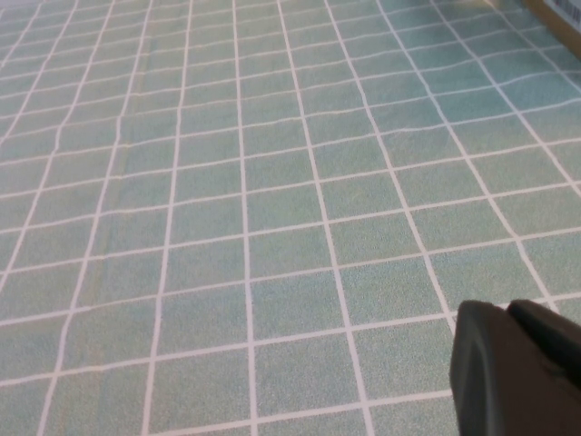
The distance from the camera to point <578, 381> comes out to 3.2 inches.
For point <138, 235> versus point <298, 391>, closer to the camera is point <298, 391>.
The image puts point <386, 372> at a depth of 9.5 inches.
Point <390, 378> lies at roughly 9.4 inches from the camera.
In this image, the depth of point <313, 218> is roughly 12.7 inches.
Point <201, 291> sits 11.5 inches from the camera.
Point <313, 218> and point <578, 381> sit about 9.6 inches from each other.
